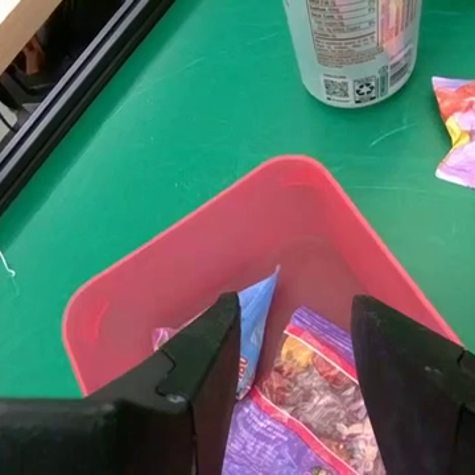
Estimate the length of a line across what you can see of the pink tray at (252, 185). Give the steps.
Real span ≈ 12.7 cm
Opposite edges: (68, 303), (385, 246)
Span in the image = √((385 - 68)² + (303 - 246)²) = 322 px
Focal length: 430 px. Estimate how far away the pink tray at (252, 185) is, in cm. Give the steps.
Depth = focal length · real span / span in the image = 430 · 12.7 / 322 = 17.0 cm
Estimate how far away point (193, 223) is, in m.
0.177
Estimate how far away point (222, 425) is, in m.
0.079
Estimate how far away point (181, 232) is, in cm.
17.8
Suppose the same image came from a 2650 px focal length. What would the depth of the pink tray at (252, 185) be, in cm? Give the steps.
Depth = focal length · real span / span in the image = 2650 · 12.7 / 322 = 104.5 cm
